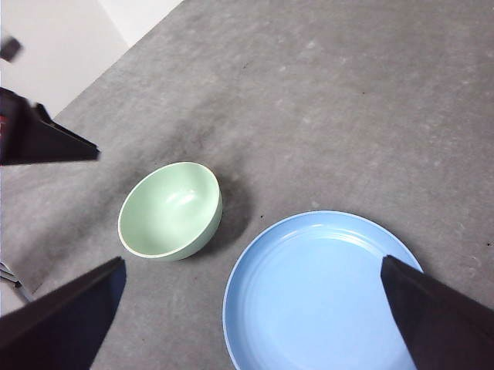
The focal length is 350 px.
### What lateral offset separates the plate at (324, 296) from the gripper's fingertips? Tell me briefly.
Probably 73 millimeters right.

### What lateral offset separates the bowl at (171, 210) from the gripper's fingertips? Tell me briefly.
Probably 113 millimeters left.

### how much further does the gripper need to advance to be level with the plate
Tell me briefly.
Still 189 millimeters.

